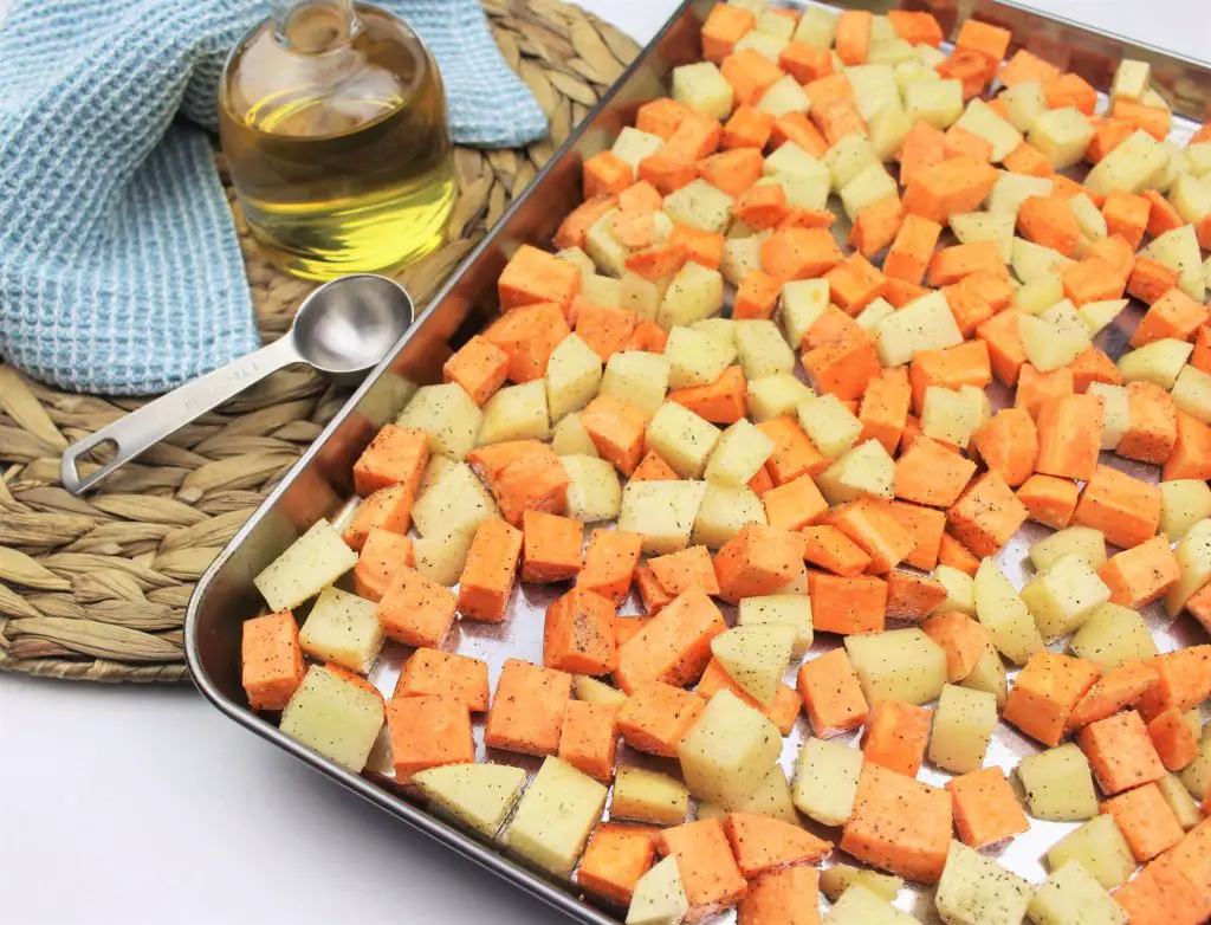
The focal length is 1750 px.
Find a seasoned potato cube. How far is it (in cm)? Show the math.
Pixel: (555, 817)
Opposite edges: (536, 865), (575, 769)
Size in the image = sqrt((575 - 536)^2 + (865 - 769)^2) = 104 px
True size: about 2.5 cm
Distance from the camera = focal length * true size / size in the image = 1750 * 2.5 / 104 = 42.1 cm
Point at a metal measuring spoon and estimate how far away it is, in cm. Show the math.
Pixel: (311, 340)
Opposite edges: (59, 472), (406, 296)
Size in the image = sqrt((406 - 59)^2 + (472 - 296)^2) = 389 px
True size: about 11.4 cm
Distance from the camera = focal length * true size / size in the image = 1750 * 11.4 / 389 = 51.3 cm
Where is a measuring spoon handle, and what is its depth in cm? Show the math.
Pixel: (173, 411)
Opposite edges: (59, 476), (292, 343)
Size in the image = sqrt((292 - 59)^2 + (476 - 343)^2) = 268 px
True size: about 7.4 cm
Distance from the camera = focal length * true size / size in the image = 1750 * 7.4 / 268 = 48.3 cm
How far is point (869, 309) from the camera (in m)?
0.519
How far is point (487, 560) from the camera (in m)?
0.460
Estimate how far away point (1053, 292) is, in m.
0.523
